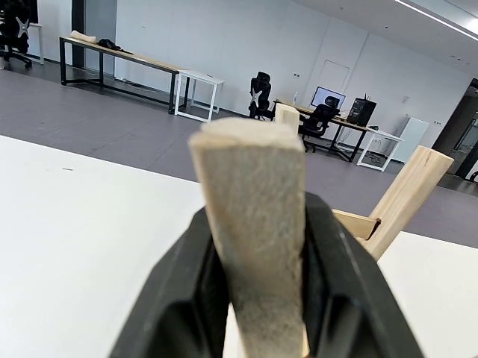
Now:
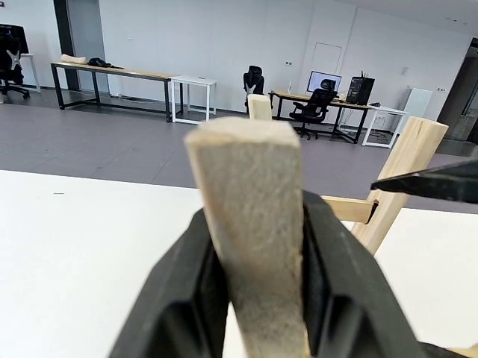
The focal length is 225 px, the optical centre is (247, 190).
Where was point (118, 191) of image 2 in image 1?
[128, 174]
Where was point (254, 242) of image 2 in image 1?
moved
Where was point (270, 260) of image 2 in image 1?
moved
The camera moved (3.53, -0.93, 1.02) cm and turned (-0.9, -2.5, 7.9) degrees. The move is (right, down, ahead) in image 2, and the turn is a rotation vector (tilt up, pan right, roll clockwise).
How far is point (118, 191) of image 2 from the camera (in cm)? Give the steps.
In image 1: (128, 174)
Lens distortion: small
With the camera's turn undone = (128, 174) rotated by (0.9, 2.5, -7.9) degrees = (139, 186)
Disparity in x = 139 − 118 = 21 px
Pixels from centre = 139 − 247 = -108 px
Depth = (focal length × move right − pixels from centre × move ahead) ÷ disparity = (225 × 3.53 − (-108) × 1.02) ÷ 21 = (794.25 − (-110.16)) ÷ 21 = 904.41 ÷ 21 = 43.1 cm
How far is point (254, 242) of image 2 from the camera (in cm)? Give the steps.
In image 1: it moved, so can't triangulate
Estimated depth ≈ 6.2 cm
